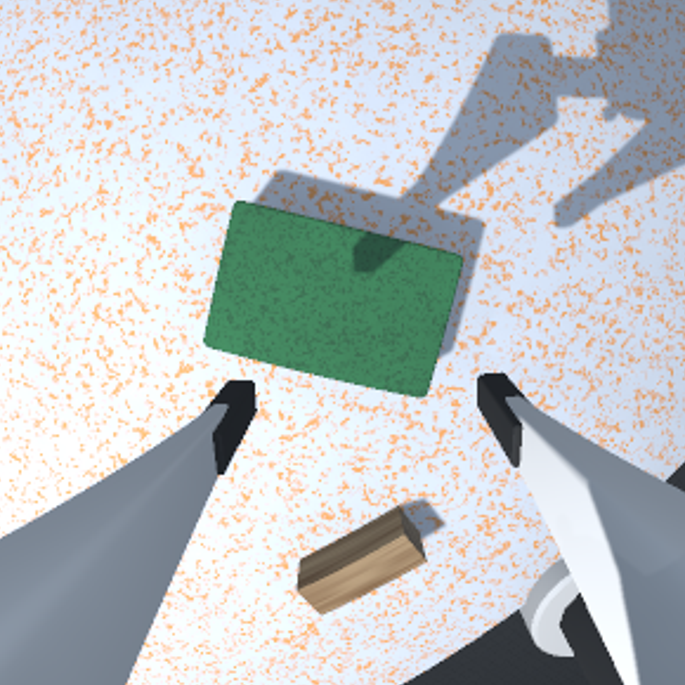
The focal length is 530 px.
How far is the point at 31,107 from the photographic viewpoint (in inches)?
9.35

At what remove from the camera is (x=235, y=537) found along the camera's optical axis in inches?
11.54

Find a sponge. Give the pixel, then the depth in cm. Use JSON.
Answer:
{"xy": [331, 301], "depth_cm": 22.2}

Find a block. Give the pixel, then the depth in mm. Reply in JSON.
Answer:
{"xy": [360, 560], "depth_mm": 262}

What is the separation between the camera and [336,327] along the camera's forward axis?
225 mm

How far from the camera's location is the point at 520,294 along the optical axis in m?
0.26

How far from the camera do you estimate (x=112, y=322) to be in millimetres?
264

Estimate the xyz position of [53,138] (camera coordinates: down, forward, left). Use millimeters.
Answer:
(-104, 242, 159)

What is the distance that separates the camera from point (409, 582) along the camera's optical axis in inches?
11.86

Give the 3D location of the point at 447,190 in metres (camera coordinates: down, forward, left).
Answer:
(-0.074, 0.250, -0.052)

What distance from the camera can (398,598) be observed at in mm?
304

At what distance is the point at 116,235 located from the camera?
25.4 centimetres

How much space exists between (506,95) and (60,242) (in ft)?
0.82
